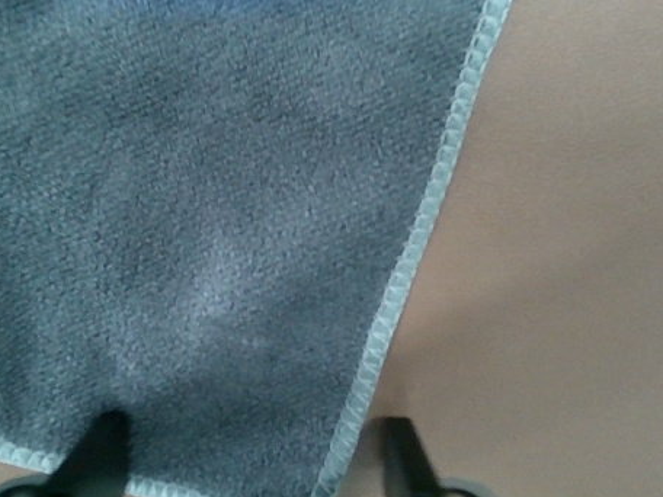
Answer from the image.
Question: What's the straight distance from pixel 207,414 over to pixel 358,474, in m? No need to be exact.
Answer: 0.04

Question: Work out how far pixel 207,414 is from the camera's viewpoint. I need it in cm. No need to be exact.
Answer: 15

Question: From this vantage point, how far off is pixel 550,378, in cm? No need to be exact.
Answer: 15

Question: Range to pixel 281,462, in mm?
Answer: 151

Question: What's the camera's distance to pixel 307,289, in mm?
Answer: 142

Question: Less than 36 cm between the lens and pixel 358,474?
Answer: yes

